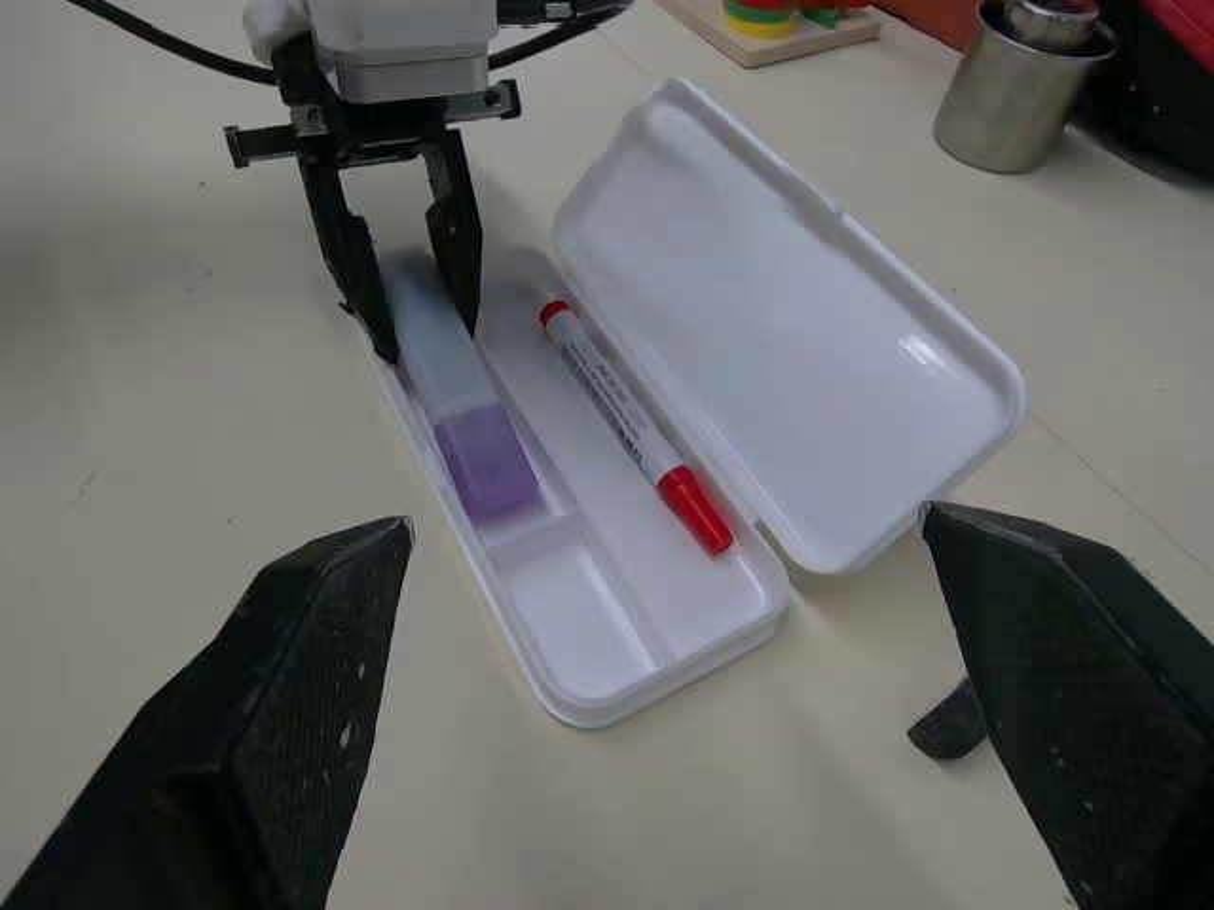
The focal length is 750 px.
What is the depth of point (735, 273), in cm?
27.1
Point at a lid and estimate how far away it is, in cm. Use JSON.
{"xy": [837, 397], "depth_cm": 24.1}
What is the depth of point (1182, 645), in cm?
6.3
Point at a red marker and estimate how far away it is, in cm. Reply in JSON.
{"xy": [680, 491], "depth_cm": 25.9}
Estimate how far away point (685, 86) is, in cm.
28.8
